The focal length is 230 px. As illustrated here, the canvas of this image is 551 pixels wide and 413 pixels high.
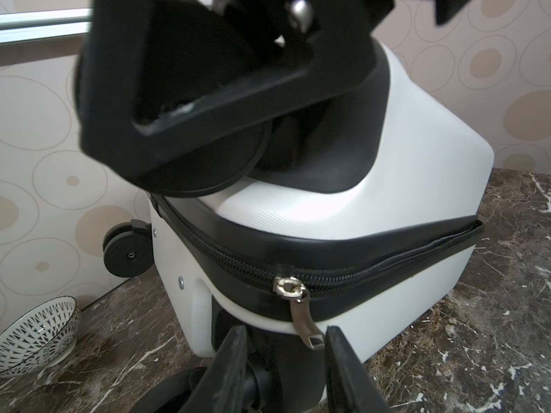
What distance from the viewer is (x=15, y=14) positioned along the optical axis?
1.109 ft

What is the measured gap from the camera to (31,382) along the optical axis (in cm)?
36.8

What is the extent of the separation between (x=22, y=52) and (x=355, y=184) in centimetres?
54.4

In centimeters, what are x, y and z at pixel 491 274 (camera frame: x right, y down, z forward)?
(32.2, 9.4, 33.0)

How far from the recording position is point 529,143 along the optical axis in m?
0.524

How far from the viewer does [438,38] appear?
56.2 cm

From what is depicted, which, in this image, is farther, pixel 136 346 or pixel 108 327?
pixel 108 327

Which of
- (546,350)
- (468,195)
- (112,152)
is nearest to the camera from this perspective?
(112,152)

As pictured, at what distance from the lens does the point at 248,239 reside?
10.5 cm

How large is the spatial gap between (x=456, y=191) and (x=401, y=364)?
0.209 m

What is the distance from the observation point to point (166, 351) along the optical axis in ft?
1.168

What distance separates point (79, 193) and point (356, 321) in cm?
53.7

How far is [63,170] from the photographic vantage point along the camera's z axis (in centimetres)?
43.7

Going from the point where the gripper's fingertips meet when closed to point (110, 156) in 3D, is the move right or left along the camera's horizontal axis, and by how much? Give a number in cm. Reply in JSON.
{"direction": "left", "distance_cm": 4.9}

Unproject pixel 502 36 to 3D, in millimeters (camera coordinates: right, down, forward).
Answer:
(498, -348, 483)

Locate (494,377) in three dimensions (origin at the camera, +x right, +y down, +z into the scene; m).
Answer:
(0.237, 0.173, 0.239)

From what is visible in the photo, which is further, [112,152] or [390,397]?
[390,397]

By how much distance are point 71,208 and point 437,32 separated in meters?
0.898

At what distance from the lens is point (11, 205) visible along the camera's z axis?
405mm

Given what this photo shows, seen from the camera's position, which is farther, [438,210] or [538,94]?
[538,94]

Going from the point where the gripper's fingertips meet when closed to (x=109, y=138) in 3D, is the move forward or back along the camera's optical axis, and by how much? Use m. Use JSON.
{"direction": "back", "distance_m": 0.033}

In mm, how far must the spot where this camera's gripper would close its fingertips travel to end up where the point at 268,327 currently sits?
24

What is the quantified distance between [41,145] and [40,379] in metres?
0.349

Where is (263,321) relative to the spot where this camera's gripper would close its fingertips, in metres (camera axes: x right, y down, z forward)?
(-0.010, 0.004, 0.021)

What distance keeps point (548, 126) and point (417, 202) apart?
0.648m

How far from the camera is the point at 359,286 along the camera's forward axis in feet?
0.420

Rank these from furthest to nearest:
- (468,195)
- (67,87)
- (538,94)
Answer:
(538,94), (67,87), (468,195)
